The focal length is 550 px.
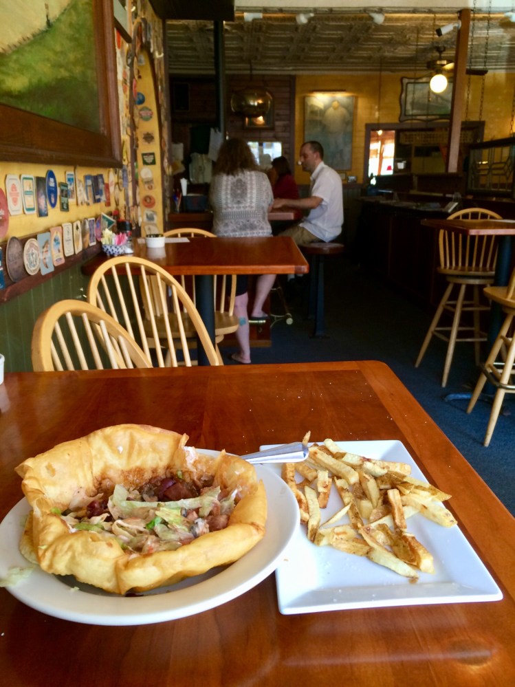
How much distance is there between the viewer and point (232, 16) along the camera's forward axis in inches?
190

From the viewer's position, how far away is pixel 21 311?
1.65 m

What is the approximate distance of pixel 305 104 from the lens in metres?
9.26

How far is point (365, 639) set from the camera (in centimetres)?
47

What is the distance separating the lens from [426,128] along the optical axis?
9.52 meters

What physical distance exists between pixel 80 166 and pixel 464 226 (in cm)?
209

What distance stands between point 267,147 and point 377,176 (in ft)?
6.41

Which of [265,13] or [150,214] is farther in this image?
[265,13]

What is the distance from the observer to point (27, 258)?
5.52 feet

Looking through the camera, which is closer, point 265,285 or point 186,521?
point 186,521

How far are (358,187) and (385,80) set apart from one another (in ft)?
5.86

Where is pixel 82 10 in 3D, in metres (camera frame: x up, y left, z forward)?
(1.28, 0.67, 2.11)

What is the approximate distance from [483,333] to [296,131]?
6347mm

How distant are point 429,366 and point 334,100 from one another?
6917 millimetres

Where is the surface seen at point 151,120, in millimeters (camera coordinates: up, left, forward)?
(1787, 849, 4387)

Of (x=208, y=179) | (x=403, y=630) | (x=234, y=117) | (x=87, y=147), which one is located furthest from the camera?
(x=234, y=117)

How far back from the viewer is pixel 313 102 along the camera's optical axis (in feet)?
30.4

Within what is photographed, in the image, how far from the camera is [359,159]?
9.62 m

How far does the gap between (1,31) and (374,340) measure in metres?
3.65

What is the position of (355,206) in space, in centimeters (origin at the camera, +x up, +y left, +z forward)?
(244, -174, 975)

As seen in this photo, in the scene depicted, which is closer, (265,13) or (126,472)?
(126,472)

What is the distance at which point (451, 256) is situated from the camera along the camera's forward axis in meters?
5.02

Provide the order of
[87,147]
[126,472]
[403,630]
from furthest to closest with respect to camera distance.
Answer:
[87,147] > [126,472] > [403,630]
